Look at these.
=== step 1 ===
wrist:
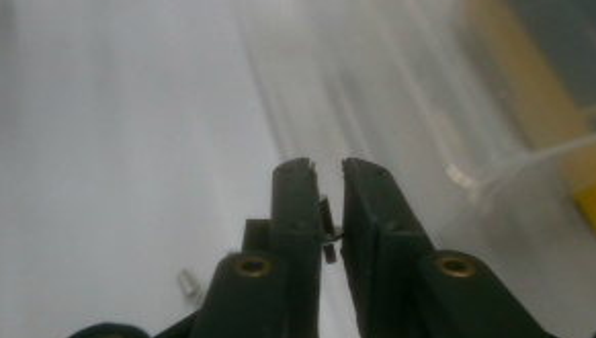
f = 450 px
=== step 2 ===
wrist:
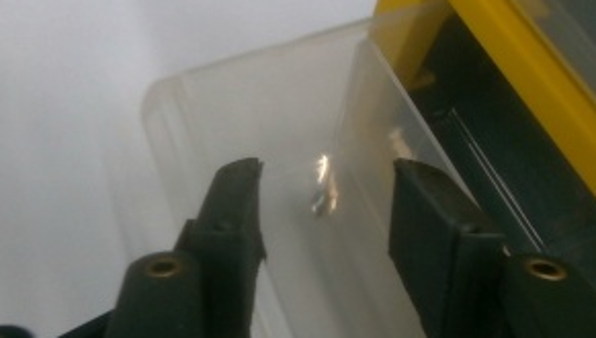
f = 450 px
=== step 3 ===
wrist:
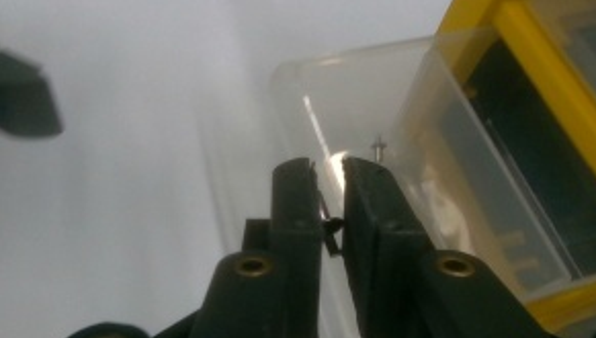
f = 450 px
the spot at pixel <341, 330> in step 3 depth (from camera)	23.5 cm
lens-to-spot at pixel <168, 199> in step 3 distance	26.3 cm
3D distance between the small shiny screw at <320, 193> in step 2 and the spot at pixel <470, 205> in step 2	15.1 cm
